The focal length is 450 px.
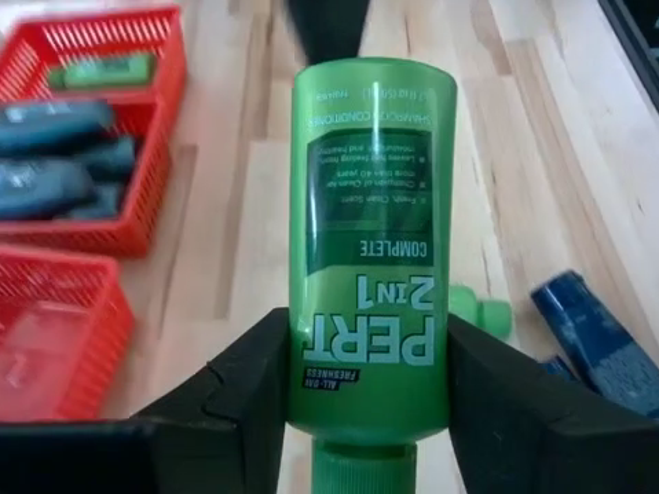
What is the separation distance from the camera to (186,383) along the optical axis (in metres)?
0.068

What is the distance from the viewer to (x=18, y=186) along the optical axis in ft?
0.894

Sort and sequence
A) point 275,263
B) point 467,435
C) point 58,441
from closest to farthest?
point 58,441 → point 467,435 → point 275,263

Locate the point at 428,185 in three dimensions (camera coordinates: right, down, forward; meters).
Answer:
(0.020, -0.012, 0.090)

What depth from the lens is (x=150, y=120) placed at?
0.330 meters

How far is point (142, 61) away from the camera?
0.381 meters

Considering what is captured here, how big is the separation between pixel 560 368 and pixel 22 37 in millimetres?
484

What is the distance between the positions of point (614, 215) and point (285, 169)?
0.240m

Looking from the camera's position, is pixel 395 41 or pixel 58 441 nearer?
pixel 58 441

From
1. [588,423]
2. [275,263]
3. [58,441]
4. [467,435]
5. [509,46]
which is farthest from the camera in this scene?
[509,46]

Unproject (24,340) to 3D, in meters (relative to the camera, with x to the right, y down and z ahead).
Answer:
(-0.206, 0.063, 0.293)

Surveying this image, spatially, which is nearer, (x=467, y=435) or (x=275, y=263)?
(x=467, y=435)

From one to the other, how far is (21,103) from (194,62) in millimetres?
177

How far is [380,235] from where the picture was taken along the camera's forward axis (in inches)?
3.43

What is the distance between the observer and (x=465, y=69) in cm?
38.5

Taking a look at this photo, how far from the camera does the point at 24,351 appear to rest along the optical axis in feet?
0.948

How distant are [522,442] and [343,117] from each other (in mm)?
66

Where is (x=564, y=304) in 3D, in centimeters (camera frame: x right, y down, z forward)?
(12.4, 3.1, 23.6)

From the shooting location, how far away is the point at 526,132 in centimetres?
34.3

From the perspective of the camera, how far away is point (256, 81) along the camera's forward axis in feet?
1.390

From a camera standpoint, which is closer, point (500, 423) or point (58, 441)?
point (58, 441)

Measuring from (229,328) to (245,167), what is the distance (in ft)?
0.461

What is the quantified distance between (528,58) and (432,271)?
0.375 meters
